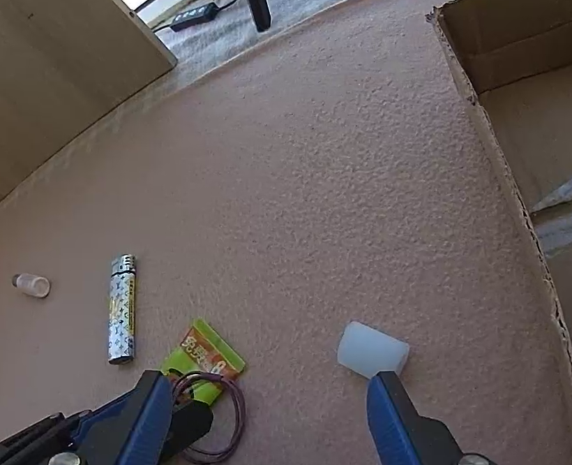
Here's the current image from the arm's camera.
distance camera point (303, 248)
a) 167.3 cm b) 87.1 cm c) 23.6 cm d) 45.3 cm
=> c) 23.6 cm
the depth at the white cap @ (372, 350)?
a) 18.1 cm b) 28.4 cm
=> a) 18.1 cm
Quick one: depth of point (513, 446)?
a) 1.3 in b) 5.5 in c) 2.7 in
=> b) 5.5 in
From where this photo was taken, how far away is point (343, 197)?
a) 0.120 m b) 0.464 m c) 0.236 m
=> c) 0.236 m
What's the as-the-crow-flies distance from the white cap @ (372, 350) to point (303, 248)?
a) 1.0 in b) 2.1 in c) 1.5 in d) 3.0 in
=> d) 3.0 in
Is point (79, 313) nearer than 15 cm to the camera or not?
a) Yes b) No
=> b) No
